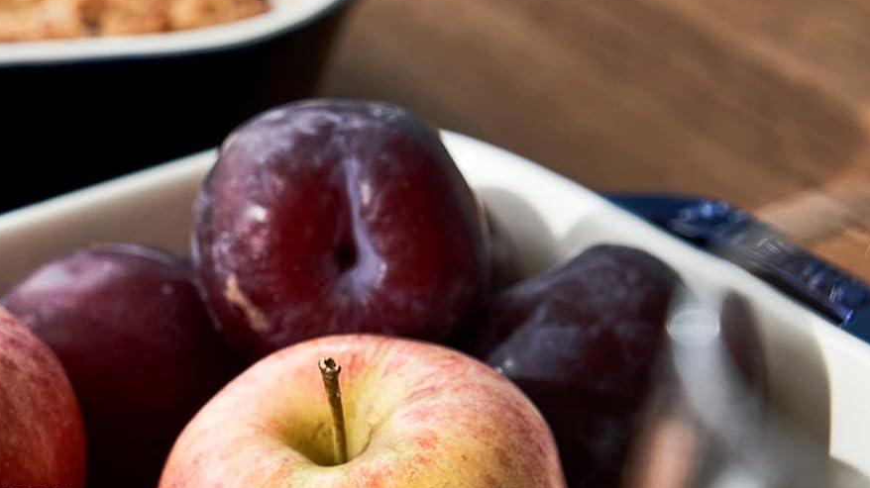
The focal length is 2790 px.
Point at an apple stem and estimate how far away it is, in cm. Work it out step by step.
Location: (335, 409)
Opposite edges: (328, 360), (343, 462)
Span in the image = sqrt((343 - 328)^2 + (462 - 360)^2) = 103 px
Physical span ≈ 1.9 cm
Distance = focal length * physical span / span in the image = 2790 * 1.9 / 103 = 51.5 cm
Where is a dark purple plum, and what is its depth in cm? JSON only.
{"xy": [584, 364], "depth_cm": 55.2}
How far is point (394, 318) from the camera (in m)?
0.553
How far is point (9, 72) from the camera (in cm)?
64.7
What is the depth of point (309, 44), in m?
0.677
